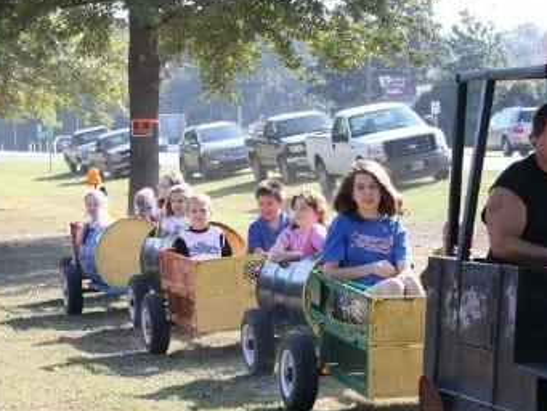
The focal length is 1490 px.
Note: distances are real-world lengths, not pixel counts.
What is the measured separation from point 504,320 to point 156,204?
1022cm

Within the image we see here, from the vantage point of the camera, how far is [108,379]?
11.3 meters

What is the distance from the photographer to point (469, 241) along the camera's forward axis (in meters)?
7.25

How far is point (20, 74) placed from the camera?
3737 cm

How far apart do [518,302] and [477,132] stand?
1.00 meters

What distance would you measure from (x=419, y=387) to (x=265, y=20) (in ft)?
54.8

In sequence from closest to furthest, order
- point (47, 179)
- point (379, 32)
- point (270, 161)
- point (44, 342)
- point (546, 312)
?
1. point (546, 312)
2. point (44, 342)
3. point (379, 32)
4. point (270, 161)
5. point (47, 179)

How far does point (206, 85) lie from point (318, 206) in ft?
55.7

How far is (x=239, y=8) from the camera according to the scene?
22630 millimetres

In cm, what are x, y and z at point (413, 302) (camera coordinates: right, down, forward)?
(80, 56, 856)

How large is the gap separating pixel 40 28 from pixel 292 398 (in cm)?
1834

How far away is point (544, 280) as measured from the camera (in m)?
6.71

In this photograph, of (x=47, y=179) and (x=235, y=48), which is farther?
(x=47, y=179)

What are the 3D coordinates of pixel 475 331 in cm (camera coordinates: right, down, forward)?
(98, 61, 717)

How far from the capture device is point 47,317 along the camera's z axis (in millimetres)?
15767

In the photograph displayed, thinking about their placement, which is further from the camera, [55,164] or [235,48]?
[55,164]

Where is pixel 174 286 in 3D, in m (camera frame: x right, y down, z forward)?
(-0.86, 0.70, 12.95)

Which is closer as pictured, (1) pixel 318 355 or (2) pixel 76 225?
(1) pixel 318 355

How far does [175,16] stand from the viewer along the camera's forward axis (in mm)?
23904

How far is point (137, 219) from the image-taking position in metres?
15.6

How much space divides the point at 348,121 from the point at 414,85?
41.7 m

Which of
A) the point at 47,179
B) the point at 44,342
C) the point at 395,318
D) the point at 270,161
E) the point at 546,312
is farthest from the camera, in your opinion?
the point at 47,179

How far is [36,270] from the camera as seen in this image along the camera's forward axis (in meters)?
22.0
